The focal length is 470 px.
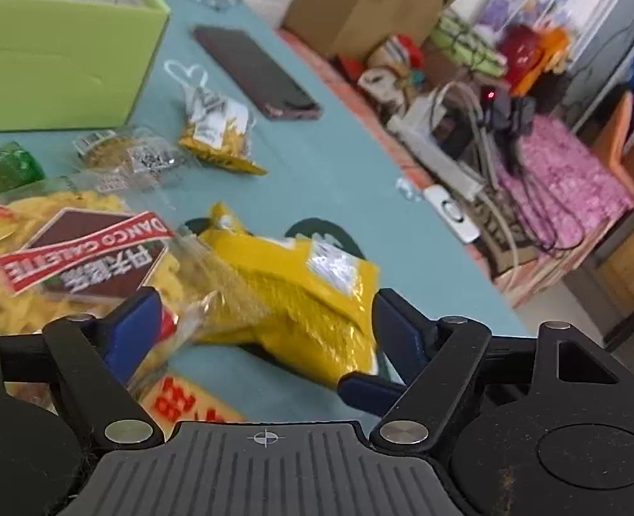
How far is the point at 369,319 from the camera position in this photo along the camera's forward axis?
0.822 ft

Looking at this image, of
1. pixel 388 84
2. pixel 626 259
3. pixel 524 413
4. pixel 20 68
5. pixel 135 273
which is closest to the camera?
pixel 524 413

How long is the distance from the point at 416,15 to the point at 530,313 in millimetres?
1512

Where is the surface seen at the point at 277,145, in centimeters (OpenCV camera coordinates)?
(-3.3, -9.4, 38.1)

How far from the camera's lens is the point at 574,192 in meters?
1.250

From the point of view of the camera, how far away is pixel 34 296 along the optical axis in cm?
14.2

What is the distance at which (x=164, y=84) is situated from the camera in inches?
13.99

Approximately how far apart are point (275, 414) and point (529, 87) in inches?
71.21

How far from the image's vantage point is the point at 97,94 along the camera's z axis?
0.253 metres

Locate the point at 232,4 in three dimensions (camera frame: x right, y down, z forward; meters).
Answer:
(-0.113, -0.345, 0.567)

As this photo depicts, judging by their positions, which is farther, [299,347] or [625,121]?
[625,121]

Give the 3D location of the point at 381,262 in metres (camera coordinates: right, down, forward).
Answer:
(0.049, 0.004, 0.352)

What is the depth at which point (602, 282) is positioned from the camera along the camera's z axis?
235.3 centimetres

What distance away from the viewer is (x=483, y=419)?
2.69 inches

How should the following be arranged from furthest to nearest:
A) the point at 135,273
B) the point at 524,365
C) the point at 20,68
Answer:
1. the point at 20,68
2. the point at 135,273
3. the point at 524,365

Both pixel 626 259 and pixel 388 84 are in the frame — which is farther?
pixel 626 259

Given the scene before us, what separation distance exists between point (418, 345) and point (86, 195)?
14.9cm

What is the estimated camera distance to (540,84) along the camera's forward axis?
164.1 centimetres

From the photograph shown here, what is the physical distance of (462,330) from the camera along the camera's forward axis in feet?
0.348

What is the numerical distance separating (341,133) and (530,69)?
134.0 cm

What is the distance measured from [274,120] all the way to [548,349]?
35.8cm
